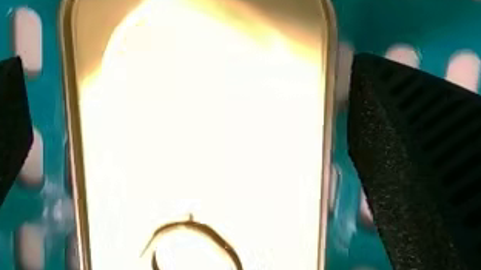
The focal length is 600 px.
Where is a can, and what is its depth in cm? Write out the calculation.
Position in the image: (196, 153)
Edges: (68, 157), (330, 157)
Size in pixels = 330 - 68 = 262 px
Actual size ≈ 6.0 cm
Distance from the camera = focal length * actual size / size in pixels = 600 * 6.0 / 262 = 13.7 cm
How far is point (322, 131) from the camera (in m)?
0.131
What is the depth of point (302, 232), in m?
0.138
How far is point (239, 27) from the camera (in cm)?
12.5
